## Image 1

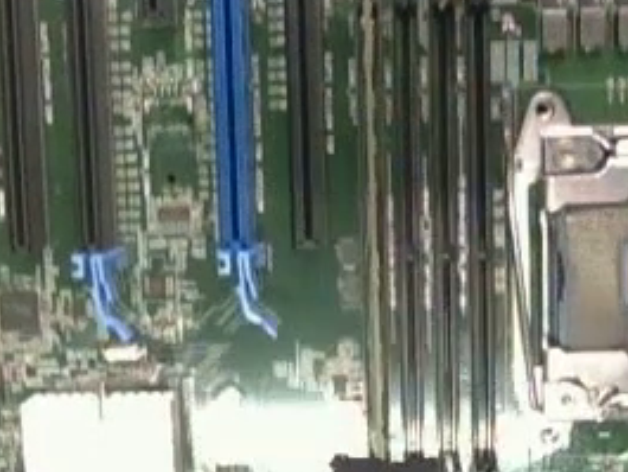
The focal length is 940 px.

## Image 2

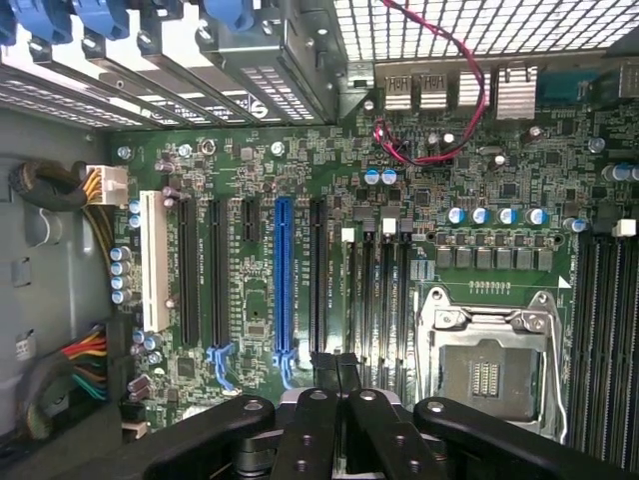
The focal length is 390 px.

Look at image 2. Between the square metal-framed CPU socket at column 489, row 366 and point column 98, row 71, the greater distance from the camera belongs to the square metal-framed CPU socket at column 489, row 366.
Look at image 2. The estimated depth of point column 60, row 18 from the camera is 12.2 centimeters.
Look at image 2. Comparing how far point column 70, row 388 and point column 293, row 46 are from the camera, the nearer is point column 293, row 46.
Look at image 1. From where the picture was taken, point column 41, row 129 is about 27.2 centimeters away.
